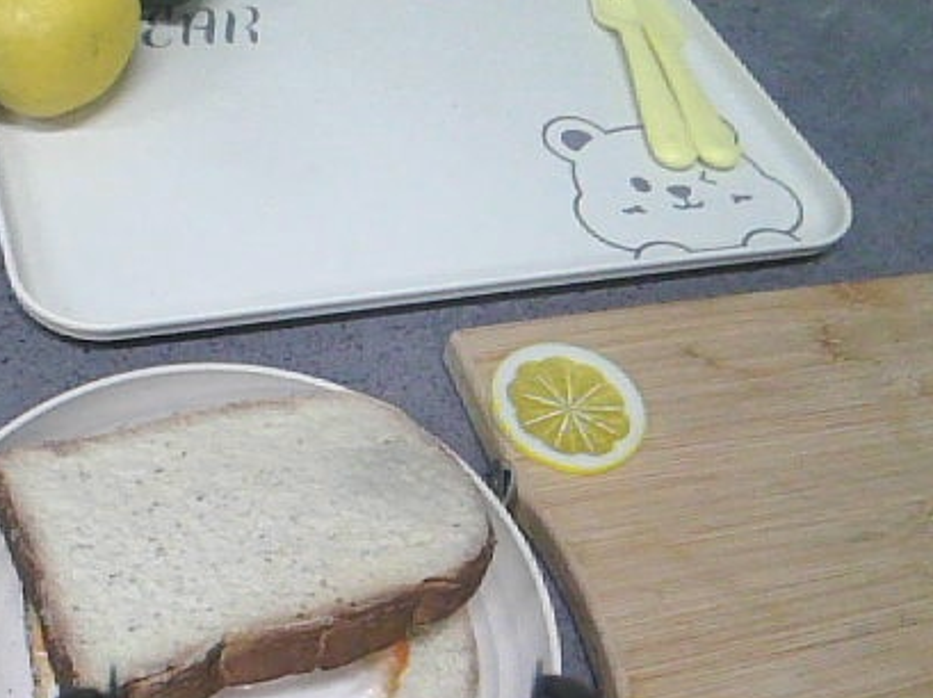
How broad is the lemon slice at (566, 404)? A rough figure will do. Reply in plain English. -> 2 inches or so.
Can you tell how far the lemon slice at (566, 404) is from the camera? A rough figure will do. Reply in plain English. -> It's 16 inches away.
